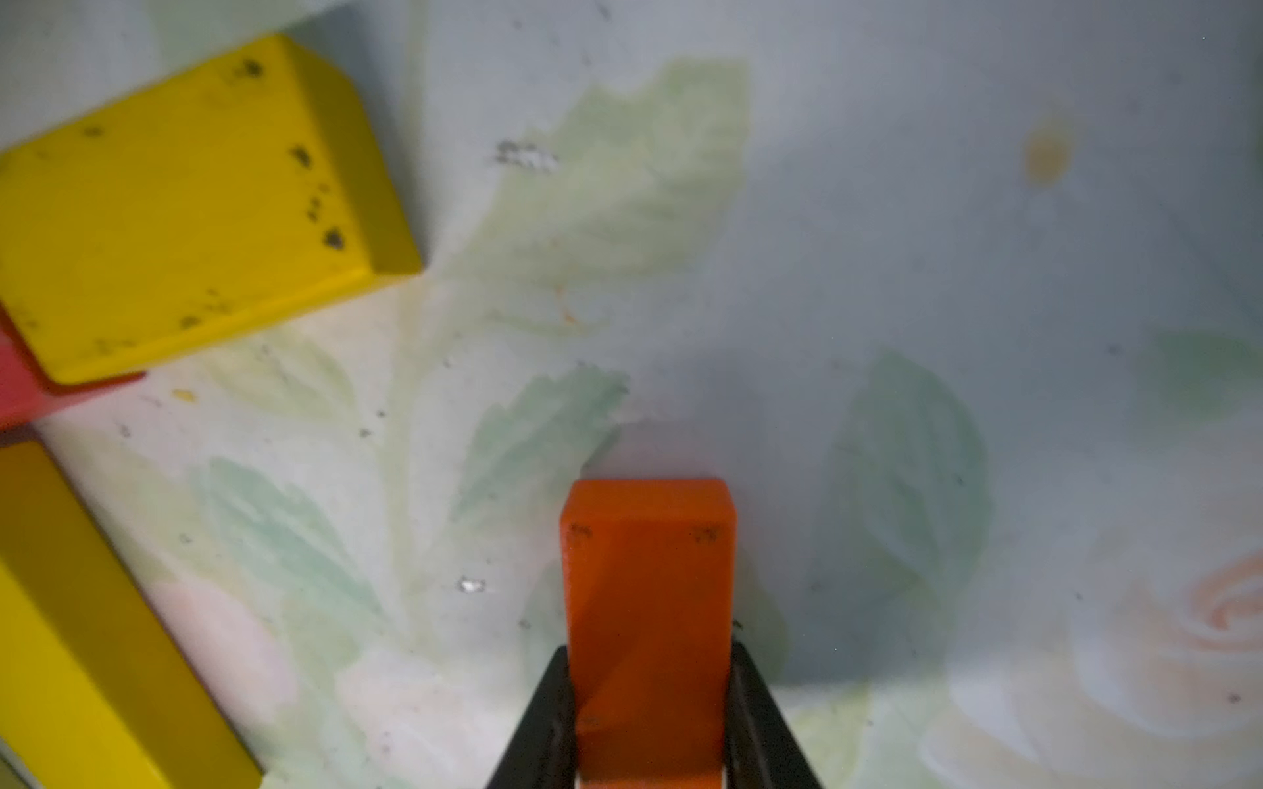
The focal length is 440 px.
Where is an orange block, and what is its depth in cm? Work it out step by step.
Location: (646, 532)
Endpoints: (568, 634), (731, 634)
Span in pixels = 731 - 568 = 163 px
True span ≈ 2.8 cm
Depth = focal length · true span / span in pixels = 440 · 2.8 / 163 = 7.6 cm
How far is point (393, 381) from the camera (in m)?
0.081
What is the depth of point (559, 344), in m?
0.078
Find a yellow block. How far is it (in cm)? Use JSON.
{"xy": [199, 212], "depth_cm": 6.1}
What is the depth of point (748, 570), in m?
0.088
